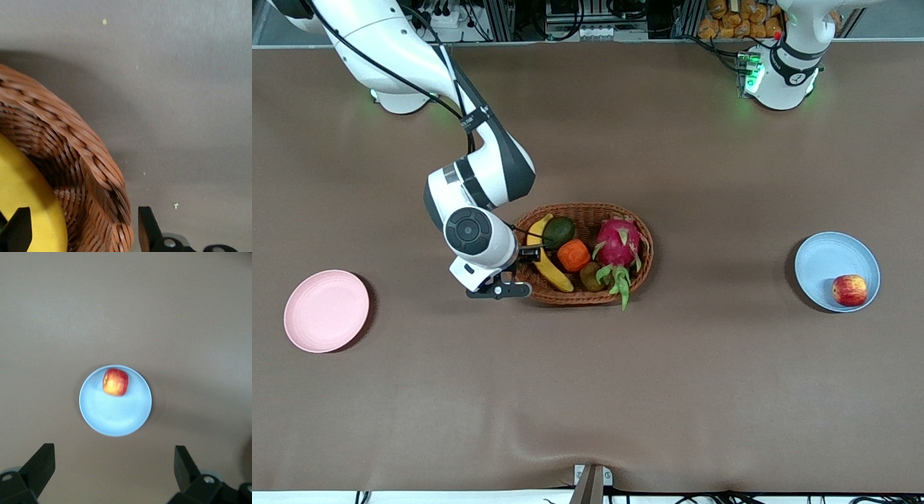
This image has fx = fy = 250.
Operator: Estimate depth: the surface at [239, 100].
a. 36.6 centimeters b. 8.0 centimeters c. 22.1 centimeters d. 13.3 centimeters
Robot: c
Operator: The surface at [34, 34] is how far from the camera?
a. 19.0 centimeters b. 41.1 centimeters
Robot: a
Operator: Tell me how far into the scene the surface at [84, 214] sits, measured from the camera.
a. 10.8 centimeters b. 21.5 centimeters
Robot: b
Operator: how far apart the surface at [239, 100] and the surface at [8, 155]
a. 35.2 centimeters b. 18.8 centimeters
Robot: b
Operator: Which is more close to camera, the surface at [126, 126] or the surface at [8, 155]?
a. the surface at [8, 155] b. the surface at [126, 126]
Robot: a
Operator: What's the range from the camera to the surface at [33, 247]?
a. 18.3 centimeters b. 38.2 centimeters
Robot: a
